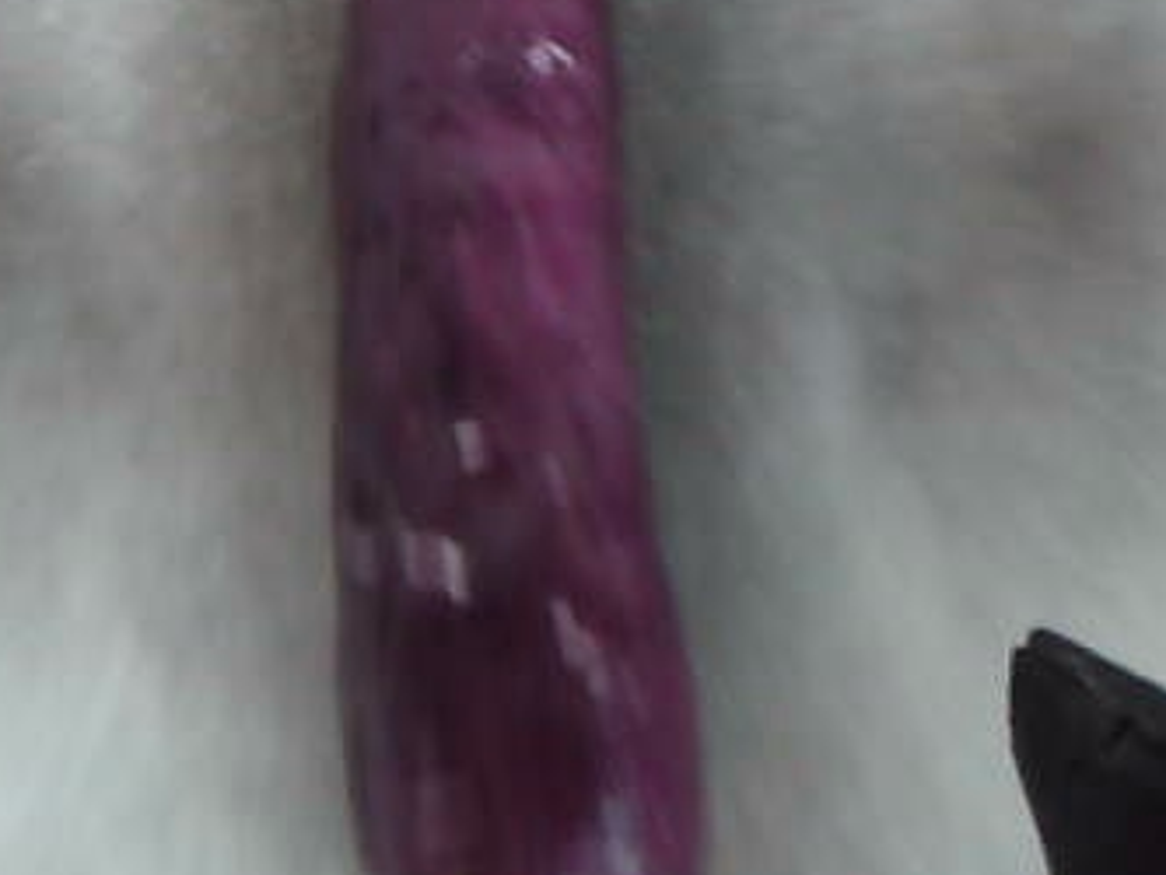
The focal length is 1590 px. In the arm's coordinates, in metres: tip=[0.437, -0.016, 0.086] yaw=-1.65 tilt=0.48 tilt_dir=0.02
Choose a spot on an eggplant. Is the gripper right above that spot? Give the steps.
Eggplant: pixel (491, 439)
Where the gripper would land: (500, 664)
Offset right in the image ≈ -0.001 m
Offset up in the image ≈ 0.025 m
Image right, in the arm's axes = (cos(yaw), sin(yaw)) = (cos(-1.65), sin(-1.65)) = (-0.079, -0.997)
Image up, in the arm's axes = (-sin(yaw), cos(yaw)) = (0.997, -0.079)
Move = offset right × image right + offset up × image up = -0.001 × (-0.079, -0.997) + 0.025 × (0.997, -0.079) = (0.025, -0.001) m
Target = tip + move = (0.437, -0.016) + (0.025, -0.001) = (0.462, -0.017) m
Length of the move = √(0.025² + (-0.001)²) = 0.025 m
Lined up (within 0.02 m)? 0.025 ≥ 0.02, so no
